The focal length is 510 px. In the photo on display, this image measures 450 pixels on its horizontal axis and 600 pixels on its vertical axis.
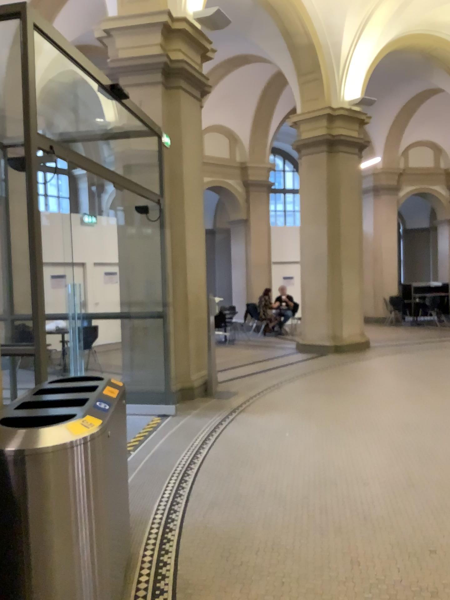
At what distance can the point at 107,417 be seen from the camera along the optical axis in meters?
2.44

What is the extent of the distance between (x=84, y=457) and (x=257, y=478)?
2230 mm

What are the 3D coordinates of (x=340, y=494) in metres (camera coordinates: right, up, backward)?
(0.79, -1.37, -3.54)

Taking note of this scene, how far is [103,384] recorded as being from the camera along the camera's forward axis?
2.69 m

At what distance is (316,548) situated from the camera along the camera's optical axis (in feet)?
9.38

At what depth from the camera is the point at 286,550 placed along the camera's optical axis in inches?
112

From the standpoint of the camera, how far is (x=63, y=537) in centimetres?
185

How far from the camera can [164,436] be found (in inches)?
194

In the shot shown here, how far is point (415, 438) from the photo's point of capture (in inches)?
182

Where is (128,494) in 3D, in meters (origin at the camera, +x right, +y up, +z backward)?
(-0.69, -1.40, -3.61)

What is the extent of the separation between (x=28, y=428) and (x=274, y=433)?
3312 millimetres

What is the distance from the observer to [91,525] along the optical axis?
6.46ft

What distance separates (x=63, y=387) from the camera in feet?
8.59

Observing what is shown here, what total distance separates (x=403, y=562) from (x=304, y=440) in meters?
1.96

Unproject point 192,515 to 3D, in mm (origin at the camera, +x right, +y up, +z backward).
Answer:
(-219, -1408, -3281)

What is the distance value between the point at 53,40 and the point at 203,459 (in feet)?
11.1
